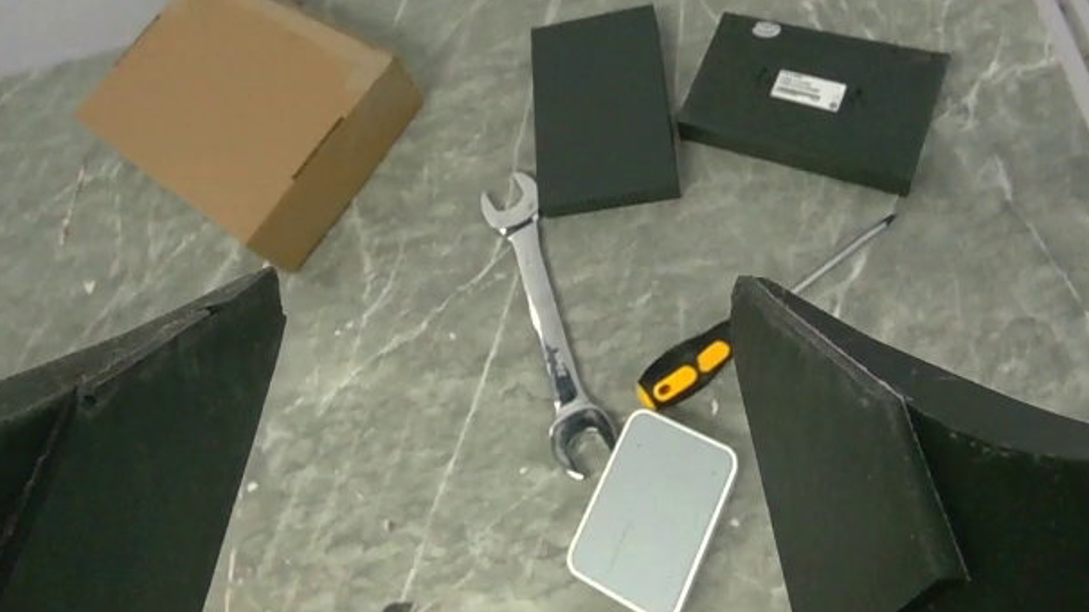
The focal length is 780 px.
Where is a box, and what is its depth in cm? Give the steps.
Location: (249, 103)
Edge pixels: (184, 196), (315, 21)
Apparent span = √((315 - 184)² + (196 - 21)²) = 219 px
True span ≈ 17.7 cm
Distance from the camera = focal length · true span / apparent span = 780 · 17.7 / 219 = 63.0 cm
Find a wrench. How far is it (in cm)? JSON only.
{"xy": [582, 418], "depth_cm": 50.1}
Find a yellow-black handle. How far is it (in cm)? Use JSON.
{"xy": [693, 360], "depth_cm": 47.7}
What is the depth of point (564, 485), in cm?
49.3
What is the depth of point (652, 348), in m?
0.516
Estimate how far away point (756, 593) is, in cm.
43.9
